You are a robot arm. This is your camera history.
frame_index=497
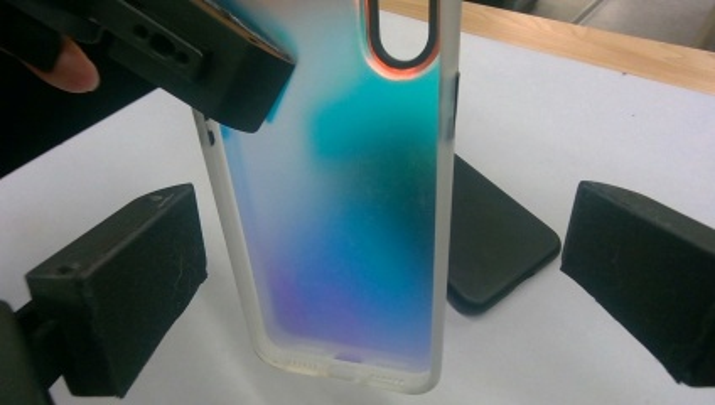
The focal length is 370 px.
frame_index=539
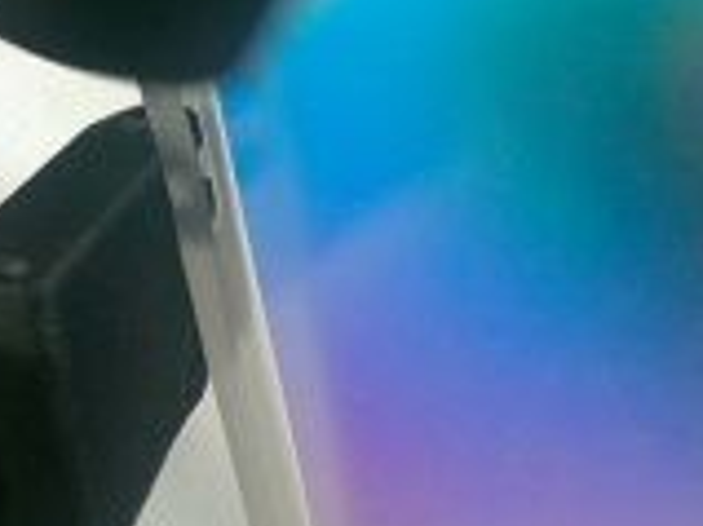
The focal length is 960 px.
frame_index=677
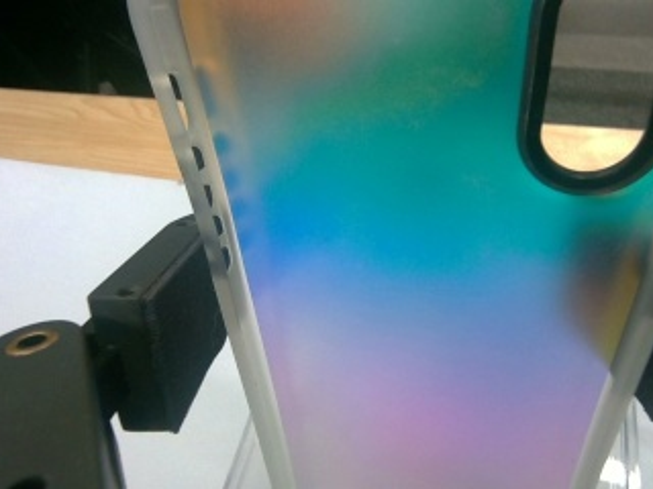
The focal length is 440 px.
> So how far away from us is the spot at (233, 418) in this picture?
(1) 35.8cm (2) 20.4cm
2
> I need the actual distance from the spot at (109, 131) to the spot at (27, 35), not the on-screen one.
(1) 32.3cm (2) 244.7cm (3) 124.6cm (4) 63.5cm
3
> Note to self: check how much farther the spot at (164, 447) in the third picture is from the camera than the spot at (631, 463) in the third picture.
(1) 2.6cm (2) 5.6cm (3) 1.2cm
2
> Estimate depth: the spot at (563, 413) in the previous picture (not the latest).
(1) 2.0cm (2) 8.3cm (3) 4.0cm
2
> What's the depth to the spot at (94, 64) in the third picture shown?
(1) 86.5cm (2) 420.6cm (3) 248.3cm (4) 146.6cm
4
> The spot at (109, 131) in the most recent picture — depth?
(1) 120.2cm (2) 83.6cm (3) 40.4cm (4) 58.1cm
3
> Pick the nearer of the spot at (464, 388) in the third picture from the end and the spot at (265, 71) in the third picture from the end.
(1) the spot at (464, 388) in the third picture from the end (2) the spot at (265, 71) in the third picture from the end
2
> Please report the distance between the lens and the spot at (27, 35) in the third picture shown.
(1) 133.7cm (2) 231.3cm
1
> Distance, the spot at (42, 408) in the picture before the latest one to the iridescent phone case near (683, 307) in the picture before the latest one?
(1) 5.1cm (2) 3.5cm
1
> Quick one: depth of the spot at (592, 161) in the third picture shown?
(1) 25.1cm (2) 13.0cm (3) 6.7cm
1
